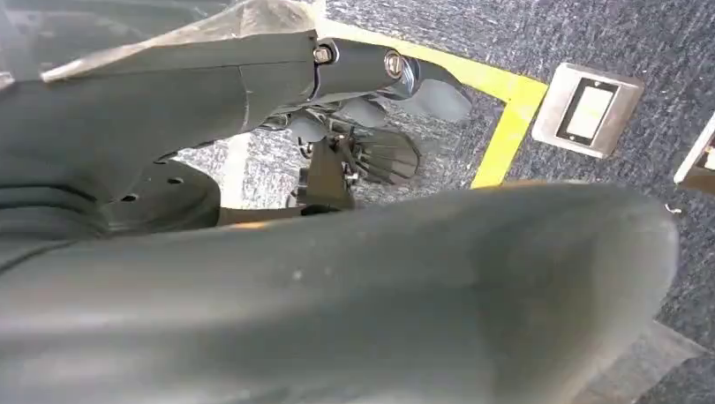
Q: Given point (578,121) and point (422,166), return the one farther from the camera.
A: Point (422,166)
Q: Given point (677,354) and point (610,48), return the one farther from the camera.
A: Point (677,354)
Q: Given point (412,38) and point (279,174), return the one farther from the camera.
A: Point (279,174)
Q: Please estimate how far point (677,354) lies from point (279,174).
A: 805 mm
